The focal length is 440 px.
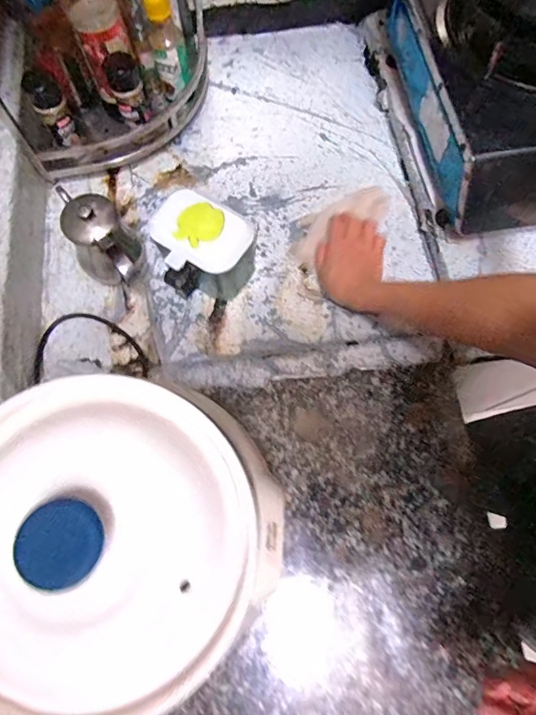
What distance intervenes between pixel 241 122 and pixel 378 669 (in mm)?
693

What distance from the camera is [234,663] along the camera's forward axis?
42.4 cm

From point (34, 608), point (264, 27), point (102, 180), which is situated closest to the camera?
point (34, 608)

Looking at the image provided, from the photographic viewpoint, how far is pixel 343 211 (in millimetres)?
588

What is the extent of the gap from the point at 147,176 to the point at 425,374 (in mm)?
455

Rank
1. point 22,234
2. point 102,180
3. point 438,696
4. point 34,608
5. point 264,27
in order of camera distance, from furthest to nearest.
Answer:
point 264,27 > point 102,180 > point 22,234 > point 438,696 > point 34,608

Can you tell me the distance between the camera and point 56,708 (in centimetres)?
25.5

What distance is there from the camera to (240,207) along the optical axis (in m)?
0.60

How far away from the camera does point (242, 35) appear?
69.0 cm

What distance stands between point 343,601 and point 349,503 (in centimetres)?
9.5

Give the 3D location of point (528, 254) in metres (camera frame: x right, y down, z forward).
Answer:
(0.326, -0.129, 0.551)

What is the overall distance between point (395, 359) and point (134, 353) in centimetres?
31.2

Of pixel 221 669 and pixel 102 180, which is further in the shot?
pixel 102 180

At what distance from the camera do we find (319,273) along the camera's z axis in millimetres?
563

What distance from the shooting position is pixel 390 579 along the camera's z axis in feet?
1.47

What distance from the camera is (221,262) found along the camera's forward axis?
1.593ft

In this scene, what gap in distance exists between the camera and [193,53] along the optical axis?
0.62 metres

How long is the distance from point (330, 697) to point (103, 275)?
0.50 meters

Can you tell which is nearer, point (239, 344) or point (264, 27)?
point (239, 344)

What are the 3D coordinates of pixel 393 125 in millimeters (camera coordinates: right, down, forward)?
(179, -331, 630)

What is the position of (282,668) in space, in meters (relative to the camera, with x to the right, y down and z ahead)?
(0.014, 0.301, 0.426)

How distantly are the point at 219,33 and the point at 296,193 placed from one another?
0.31 metres

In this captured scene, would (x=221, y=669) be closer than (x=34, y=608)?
No
